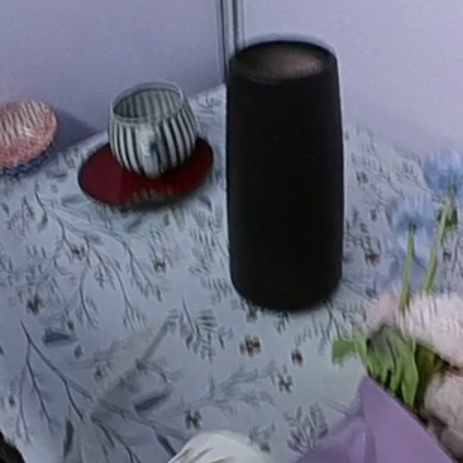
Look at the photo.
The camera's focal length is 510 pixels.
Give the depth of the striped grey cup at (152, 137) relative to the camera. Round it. 51 centimeters
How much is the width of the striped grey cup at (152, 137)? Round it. 10 centimeters
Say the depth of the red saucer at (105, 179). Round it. 56 centimeters
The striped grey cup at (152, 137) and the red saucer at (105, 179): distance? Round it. 9 centimeters
